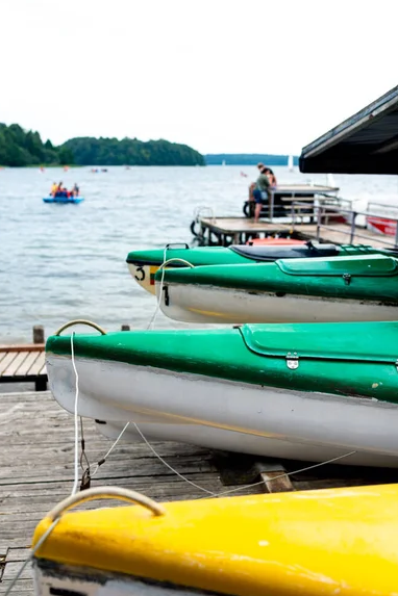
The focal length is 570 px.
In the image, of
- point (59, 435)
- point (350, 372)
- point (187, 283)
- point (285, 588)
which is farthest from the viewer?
point (187, 283)

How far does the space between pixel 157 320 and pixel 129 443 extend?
9468mm

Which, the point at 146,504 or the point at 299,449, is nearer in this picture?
the point at 146,504

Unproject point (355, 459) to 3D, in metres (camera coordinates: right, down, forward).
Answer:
(1.18, 1.21, 4.31)

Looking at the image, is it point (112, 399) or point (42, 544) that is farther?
point (112, 399)

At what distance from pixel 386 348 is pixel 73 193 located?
158 feet

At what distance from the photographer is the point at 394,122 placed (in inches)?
191

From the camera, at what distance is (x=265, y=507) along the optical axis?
2.37m

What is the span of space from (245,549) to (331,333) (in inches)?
102

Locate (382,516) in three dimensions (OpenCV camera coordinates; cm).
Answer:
(76, 91, 238)

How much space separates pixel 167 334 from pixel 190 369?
1.29 feet

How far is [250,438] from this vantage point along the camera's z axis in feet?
14.3

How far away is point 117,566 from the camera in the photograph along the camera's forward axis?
2053 mm

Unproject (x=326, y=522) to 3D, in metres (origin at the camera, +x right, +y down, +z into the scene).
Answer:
(0.51, 0.90, 2.30)

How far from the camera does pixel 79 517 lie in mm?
2163

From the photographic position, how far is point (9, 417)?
18.3ft

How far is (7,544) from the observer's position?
3626mm

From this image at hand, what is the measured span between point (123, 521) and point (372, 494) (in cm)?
115

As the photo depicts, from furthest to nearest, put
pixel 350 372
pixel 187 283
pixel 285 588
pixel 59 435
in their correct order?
pixel 187 283, pixel 59 435, pixel 350 372, pixel 285 588

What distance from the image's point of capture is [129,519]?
2.16 m

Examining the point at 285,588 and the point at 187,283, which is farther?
the point at 187,283

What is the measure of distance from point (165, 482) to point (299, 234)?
43.7ft

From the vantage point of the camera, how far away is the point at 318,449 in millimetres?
4297
